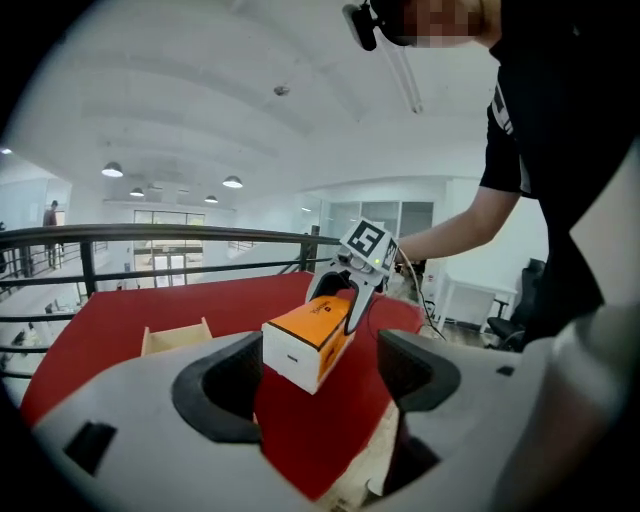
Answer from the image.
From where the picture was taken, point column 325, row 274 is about 29 centimeters away.
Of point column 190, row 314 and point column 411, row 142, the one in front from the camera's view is point column 190, row 314.
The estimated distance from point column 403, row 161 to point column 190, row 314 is 308 centimeters.
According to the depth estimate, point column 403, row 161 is 213 centimeters from the camera.
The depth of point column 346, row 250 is 26 centimeters.
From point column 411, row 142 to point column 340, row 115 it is 170 centimeters.
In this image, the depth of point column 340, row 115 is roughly 258 centimeters.
